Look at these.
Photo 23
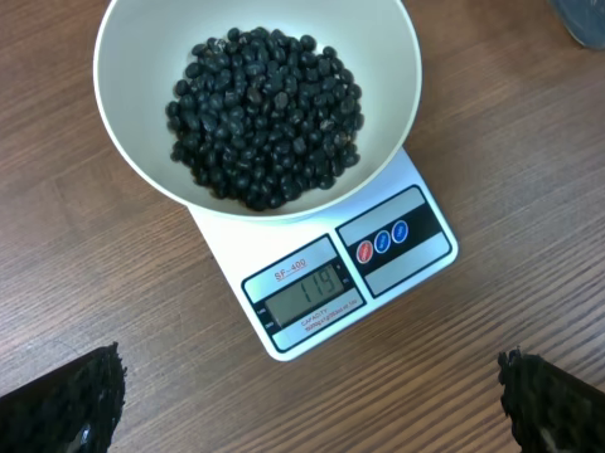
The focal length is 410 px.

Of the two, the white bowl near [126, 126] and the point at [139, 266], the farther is the point at [139, 266].
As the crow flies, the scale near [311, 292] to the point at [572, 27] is thirty-one centimetres.
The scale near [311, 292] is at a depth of twenty-eight centimetres.
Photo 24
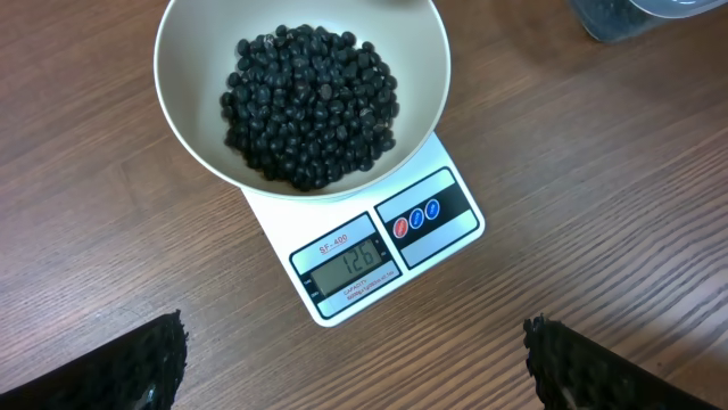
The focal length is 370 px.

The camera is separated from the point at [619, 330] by thirty centimetres.
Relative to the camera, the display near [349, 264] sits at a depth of twenty-eight centimetres.
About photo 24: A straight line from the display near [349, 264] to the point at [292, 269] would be four centimetres long.
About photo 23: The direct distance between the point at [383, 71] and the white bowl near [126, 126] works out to fifteen centimetres.
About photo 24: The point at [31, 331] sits twenty-seven centimetres from the camera.
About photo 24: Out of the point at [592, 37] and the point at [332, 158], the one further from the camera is the point at [592, 37].
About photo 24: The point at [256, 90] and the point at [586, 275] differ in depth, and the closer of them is the point at [256, 90].
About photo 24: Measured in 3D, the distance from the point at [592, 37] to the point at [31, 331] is fifty-three centimetres.
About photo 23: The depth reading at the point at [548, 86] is thirty-three centimetres.
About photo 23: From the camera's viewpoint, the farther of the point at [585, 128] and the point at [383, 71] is the point at [585, 128].
